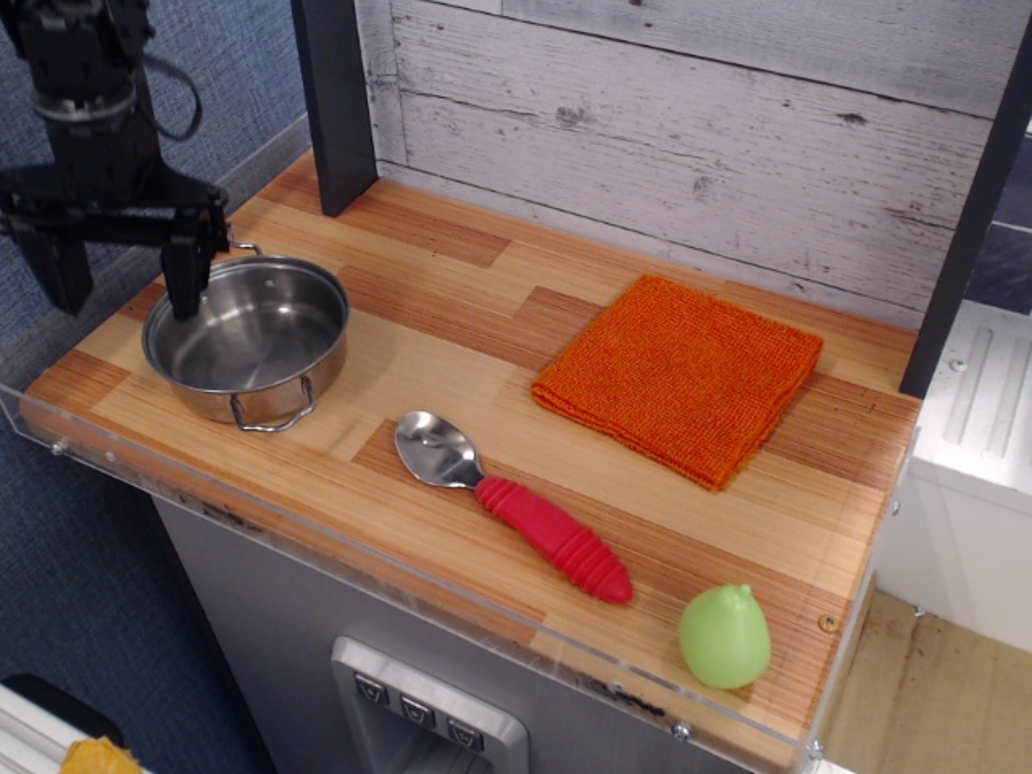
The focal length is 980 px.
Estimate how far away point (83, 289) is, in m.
0.47
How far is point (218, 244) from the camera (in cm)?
44.0
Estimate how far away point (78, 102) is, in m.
0.39
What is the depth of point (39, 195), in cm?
41.8
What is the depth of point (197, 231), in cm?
43.5
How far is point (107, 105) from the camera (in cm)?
38.6
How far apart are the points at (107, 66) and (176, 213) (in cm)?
7.2
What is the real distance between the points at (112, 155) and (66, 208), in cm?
6.0
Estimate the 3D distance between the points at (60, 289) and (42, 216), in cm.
3.6
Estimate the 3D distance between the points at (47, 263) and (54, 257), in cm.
0.5
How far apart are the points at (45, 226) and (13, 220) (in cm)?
1.6
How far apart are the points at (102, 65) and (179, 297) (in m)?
0.11
